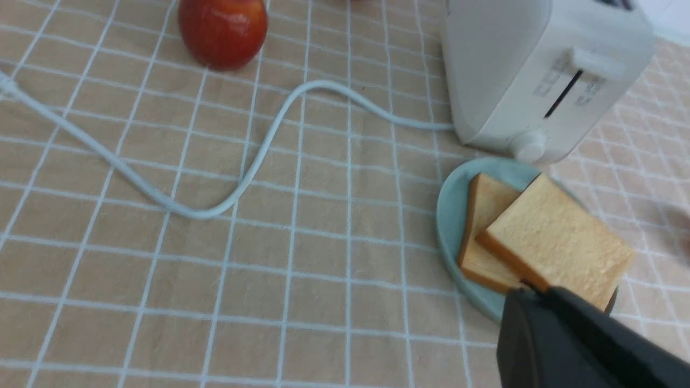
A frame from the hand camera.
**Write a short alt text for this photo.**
Toaster and bread on a tiled surface

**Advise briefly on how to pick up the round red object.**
Grip gently around its sides

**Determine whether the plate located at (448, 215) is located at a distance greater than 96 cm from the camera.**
no

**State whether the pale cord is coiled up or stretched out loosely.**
The cord is stretched out loosely in a wavy curve across the tiles.

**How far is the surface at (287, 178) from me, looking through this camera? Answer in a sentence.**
It's roughly 41.8 cm from the lens.

